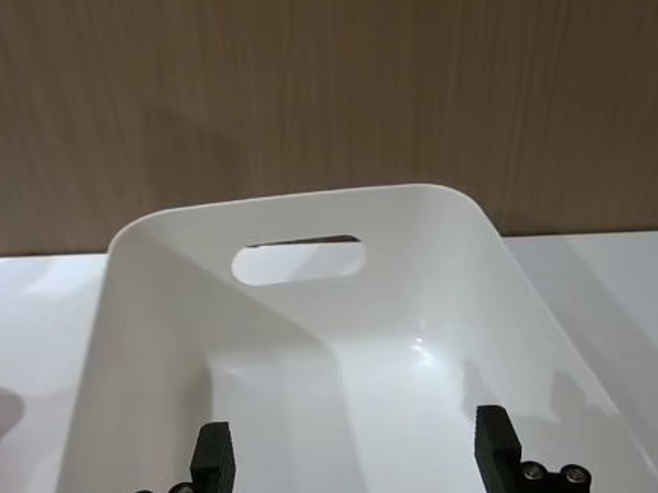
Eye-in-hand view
Q1. What depth would a depth sensor at the camera report for point column 581, row 480? Use centimetres. Round it.
A1. Depth: 14 cm.

Q2. Is point column 341, row 155 nearer than 30 cm to the camera or not? (yes/no)
A2. No.

Q3. camera to point column 299, row 270 distance pls
Use centimetres. Round it.
A3. Estimated at 48 cm.

